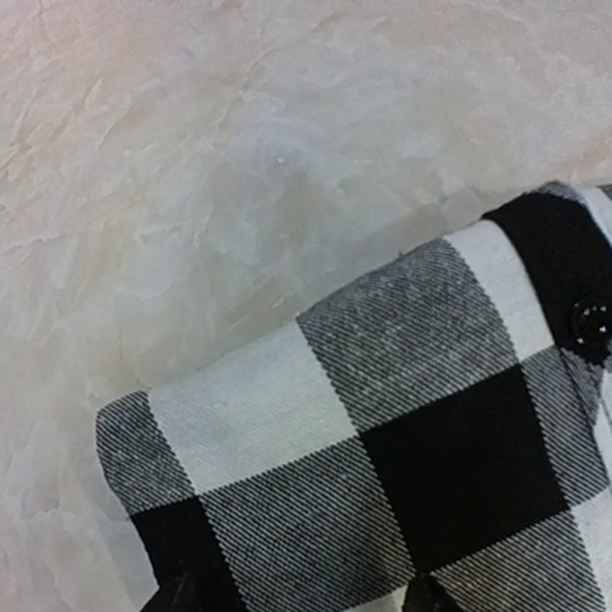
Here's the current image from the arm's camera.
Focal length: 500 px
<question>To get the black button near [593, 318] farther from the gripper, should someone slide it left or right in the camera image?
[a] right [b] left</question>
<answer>a</answer>
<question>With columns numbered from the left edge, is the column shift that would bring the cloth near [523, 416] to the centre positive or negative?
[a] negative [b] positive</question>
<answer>a</answer>
